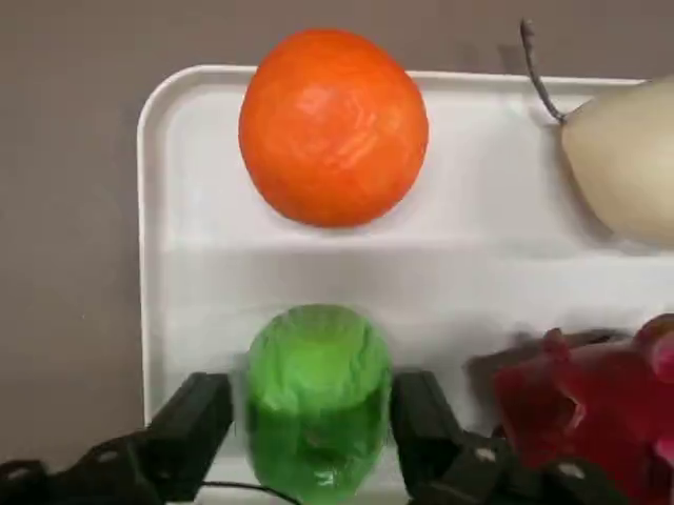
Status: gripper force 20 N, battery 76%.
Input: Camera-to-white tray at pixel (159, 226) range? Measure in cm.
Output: 19.7
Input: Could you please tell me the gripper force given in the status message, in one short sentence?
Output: The gripper force is 20 N.
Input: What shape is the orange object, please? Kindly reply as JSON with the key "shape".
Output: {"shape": "round"}
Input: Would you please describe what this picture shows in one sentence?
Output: A gripper's two black fingers are on either side of a shiny green object, near a white tray holding a round orange object, a pale pear-like object with a stem, and a dark red object.
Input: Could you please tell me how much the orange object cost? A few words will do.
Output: Can't tell from the photo.
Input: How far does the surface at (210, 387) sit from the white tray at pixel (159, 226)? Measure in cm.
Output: 10.1
